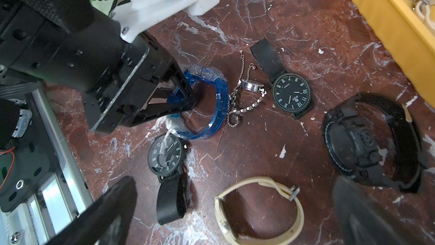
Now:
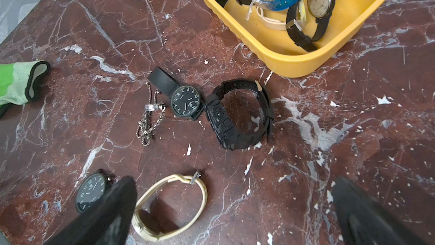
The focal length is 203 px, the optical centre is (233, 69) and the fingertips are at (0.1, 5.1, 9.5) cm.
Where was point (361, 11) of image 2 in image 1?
out of view
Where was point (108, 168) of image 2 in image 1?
[185, 133]
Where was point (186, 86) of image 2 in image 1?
[294, 75]
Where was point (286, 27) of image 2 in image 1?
out of view
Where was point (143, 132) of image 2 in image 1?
[232, 110]
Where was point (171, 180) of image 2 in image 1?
[264, 185]
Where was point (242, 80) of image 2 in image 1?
[386, 99]
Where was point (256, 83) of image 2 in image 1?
[403, 109]
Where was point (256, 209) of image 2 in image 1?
out of view
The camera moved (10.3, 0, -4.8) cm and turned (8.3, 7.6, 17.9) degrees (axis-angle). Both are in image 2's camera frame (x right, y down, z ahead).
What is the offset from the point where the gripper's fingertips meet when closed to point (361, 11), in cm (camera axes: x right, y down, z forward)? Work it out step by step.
Same point in image 1: out of view, so can't triangulate
Depth ≈ 25.6 cm
Right of the camera ≈ 16.2 cm
Down from the camera ≈ -6.9 cm
Offset = (right, down, depth) - fingertips = (16.2, -6.9, 25.6) - (0.1, 5.1, 9.5) = (16.1, -12.0, 16.1) cm
Would the fingertips close on that exact spot? no
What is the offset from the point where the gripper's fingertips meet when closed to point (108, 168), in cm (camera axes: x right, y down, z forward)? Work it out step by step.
Same point in image 1: (185, 133)
Lens distortion: small
With the camera's turn undone = (185, 133) rotated by (-8.3, -7.6, -17.9) degrees = (181, 187)
Parallax in x = 181 - 108 = 73 px
Pixels from centre = 181 - 233 = -52 px
Depth = (focal length × move right - pixels from centre × move ahead) / parallax = (203 × 10.3 - (-52) × (-4.8)) / 73 = (2090.9 - 249.6) / 73 = 1841.3 / 73 = 25.2 cm
Right of the camera ≈ -15.4 cm
Down from the camera ≈ 11.4 cm
Offset = (right, down, depth) - fingertips = (-15.4, 11.4, 25.2) - (0.1, 5.1, 9.5) = (-15.5, 6.3, 15.7) cm
Would the fingertips close on that exact spot? no
